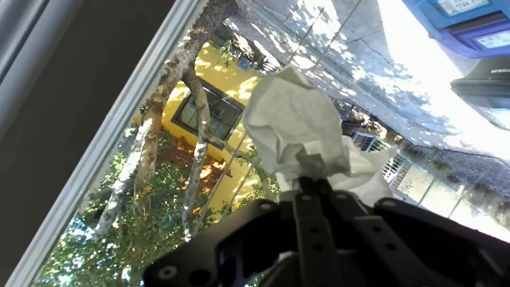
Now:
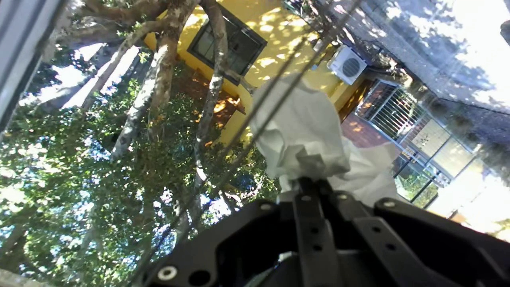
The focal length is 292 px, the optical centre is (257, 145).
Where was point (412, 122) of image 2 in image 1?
[394, 170]
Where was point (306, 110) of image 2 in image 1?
moved
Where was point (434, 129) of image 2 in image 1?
[416, 175]
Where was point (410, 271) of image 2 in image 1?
on the gripper
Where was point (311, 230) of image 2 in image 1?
on the gripper
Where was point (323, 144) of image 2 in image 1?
moved
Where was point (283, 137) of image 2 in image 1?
moved
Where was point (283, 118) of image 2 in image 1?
moved
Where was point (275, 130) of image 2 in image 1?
moved
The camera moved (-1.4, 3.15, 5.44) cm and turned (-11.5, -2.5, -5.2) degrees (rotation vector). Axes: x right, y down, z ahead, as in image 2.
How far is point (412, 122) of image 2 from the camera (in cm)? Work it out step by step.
In image 1: (394, 170)
Lens distortion: small
Corrected for the turn = (394, 170) rotated by (11.5, 2.5, 5.2) degrees = (409, 124)
Shift in x = 409 - 412 = -3 px, too small to triangulate
Depth by eye ≈ 450.8 cm
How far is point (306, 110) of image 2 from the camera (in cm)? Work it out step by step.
In image 1: it moved, so can't triangulate
Depth by eye ≈ 14.9 cm
